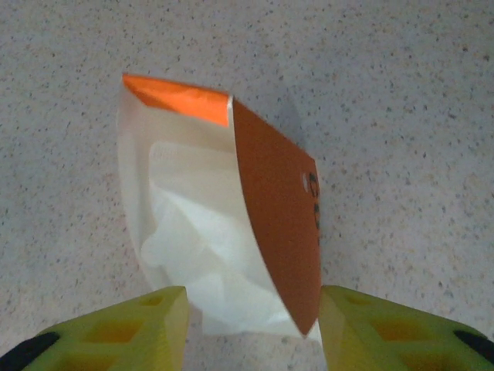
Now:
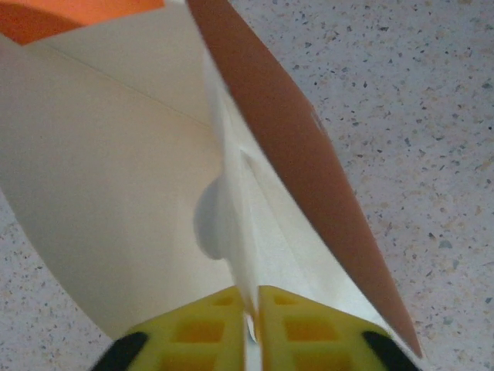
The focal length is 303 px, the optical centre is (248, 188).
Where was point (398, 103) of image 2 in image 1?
[446, 178]
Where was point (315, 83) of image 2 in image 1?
[385, 142]
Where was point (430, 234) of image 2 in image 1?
[439, 283]
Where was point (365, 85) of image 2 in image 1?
[424, 156]
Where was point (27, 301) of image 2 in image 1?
[108, 238]
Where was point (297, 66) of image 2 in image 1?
[375, 123]
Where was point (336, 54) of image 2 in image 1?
[409, 124]
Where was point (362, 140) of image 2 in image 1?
[409, 197]
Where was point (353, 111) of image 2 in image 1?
[408, 173]
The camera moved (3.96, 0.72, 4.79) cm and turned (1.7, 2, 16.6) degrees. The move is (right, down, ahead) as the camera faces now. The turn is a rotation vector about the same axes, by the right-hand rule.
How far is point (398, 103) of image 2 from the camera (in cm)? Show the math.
Match in image 1: (446, 178)
Lens distortion: small
With the camera's turn undone = (446, 178) rotated by (-1.7, -2, -16.6) degrees = (421, 134)
Shift in y = 134 − 103 = 31 px
Pixels from centre = 134 − 188 = -54 px
Depth = (focal length × move down − pixels from centre × move ahead) / shift = (303 × 0.72 − (-54) × 4.79) / 31 = (218.16 − (-258.66)) / 31 = 476.82 / 31 = 15.4 cm
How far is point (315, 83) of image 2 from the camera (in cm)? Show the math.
Match in image 1: (385, 142)
Lens distortion: small
With the camera's turn undone = (385, 142) rotated by (-1.7, -2, -16.6) degrees = (355, 117)
Shift in x = 355 − 315 = 40 px
Pixels from centre = 355 − 248 = 107 px
Depth = (focal length × move right − pixels from centre × move ahead) / shift = (303 × 3.96 − 107 × 4.79) / 40 = (1199.88 − 512.53) / 40 = 687.35 / 40 = 17.2 cm
